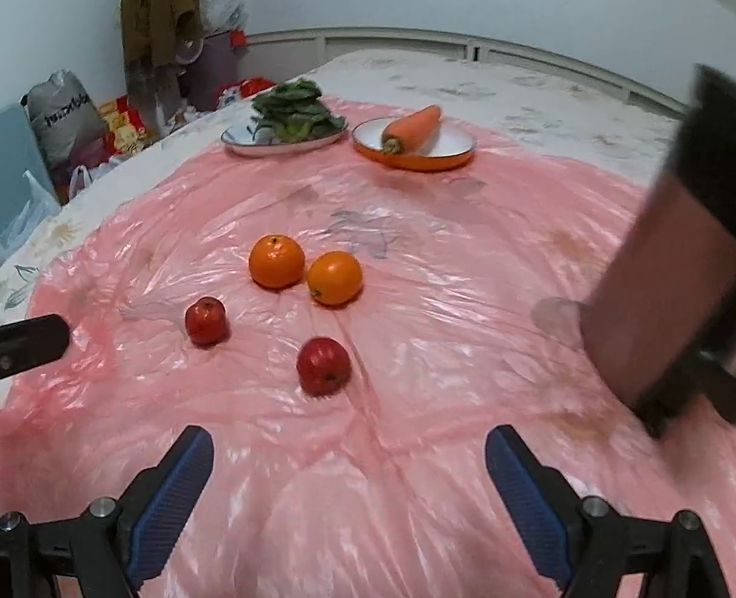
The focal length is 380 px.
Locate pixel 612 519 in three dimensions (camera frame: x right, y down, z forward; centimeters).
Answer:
(5.6, 4.8, 6.0)

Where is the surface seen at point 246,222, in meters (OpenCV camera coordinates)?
(-0.116, -0.075, 0.343)

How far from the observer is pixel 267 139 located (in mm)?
516

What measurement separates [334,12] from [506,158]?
176.2 cm

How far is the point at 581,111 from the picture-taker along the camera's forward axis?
78.9cm

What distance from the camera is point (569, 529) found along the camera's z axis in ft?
0.196

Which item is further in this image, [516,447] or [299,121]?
[299,121]

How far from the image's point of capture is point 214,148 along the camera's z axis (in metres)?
0.513

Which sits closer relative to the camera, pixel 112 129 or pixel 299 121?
pixel 299 121

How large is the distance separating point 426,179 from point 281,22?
6.489ft

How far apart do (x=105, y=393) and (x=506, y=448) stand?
9.80 inches

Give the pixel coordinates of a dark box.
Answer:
[725,257]

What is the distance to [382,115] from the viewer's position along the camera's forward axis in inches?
22.50

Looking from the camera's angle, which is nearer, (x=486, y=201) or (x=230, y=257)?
(x=230, y=257)

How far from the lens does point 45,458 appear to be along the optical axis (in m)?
0.161

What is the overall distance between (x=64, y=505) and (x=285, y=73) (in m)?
2.305

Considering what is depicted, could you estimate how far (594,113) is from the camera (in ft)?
2.624

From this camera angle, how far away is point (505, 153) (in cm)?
49.6
